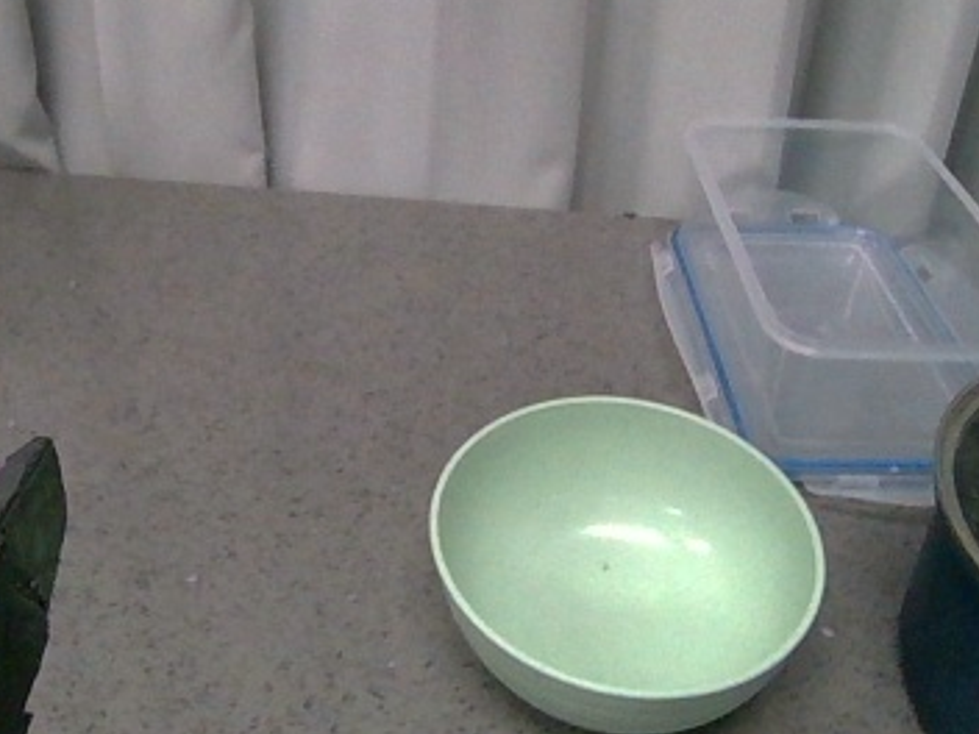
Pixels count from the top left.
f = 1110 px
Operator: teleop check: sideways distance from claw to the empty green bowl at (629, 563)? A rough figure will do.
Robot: 8 centimetres right.
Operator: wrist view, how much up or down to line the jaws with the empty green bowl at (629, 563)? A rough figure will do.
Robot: 26 centimetres down.
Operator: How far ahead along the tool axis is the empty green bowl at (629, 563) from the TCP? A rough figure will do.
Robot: Roughly 23 centimetres.
